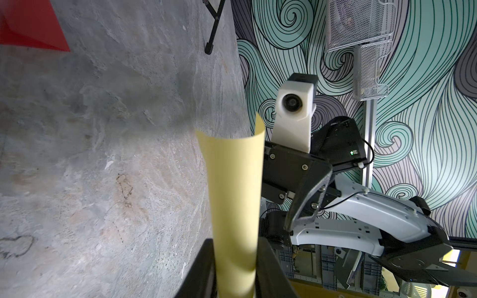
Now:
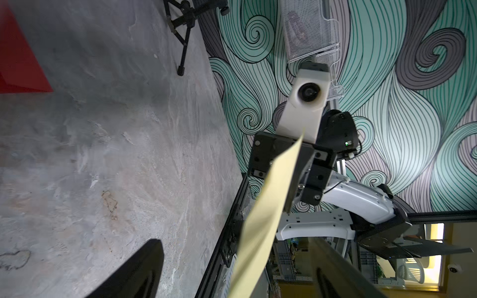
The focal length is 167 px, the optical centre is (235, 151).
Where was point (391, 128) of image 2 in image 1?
[435, 138]
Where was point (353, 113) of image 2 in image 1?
[391, 118]
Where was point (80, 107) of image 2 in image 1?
[99, 74]
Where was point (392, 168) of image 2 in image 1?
[426, 184]
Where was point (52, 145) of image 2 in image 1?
[65, 116]
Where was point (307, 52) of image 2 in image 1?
[350, 41]
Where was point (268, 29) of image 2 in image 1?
[307, 12]
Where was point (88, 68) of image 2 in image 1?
[111, 30]
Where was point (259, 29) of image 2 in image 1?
[297, 10]
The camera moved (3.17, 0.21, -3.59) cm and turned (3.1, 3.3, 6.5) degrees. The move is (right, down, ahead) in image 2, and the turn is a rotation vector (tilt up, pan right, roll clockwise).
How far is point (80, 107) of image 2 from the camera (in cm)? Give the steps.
Match in image 1: (99, 74)
Lens distortion: small
With the camera's turn undone = (99, 74) rotated by (-3.1, -3.3, -6.5) degrees = (78, 98)
Shift in y = 98 - 107 = -9 px, too small to triangulate
Depth ≈ 21.4 cm
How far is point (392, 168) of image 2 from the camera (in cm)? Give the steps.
Match in image 1: (426, 184)
Lens distortion: small
With the camera's turn undone = (426, 184) rotated by (-3.1, -3.3, -6.5) degrees = (409, 171)
Shift in x = 409 - 392 = 17 px
Pixels from centre = 409 - 235 = 174 px
Depth = (focal length * move right - pixels from centre * move ahead) / shift = (167 * 3.17 - 174 * (-3.59)) / 17 = (529.39 - (-624.66)) / 17 = 1154.05 / 17 = 67.9 cm
